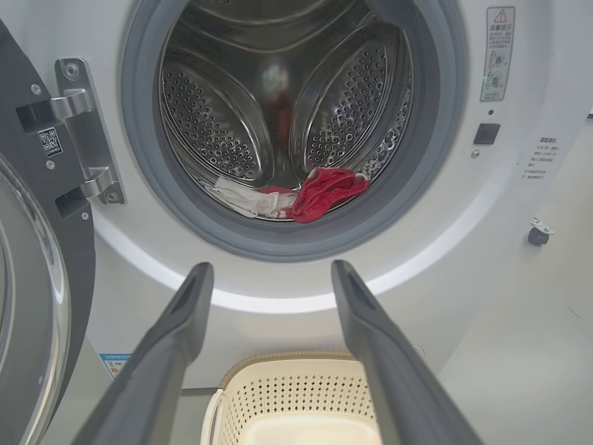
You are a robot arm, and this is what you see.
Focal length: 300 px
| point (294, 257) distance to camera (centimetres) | 37 |
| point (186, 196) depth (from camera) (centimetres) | 31 |
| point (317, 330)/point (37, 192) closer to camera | point (37, 192) |
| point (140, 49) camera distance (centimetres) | 22 |
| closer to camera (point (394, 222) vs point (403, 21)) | point (403, 21) |
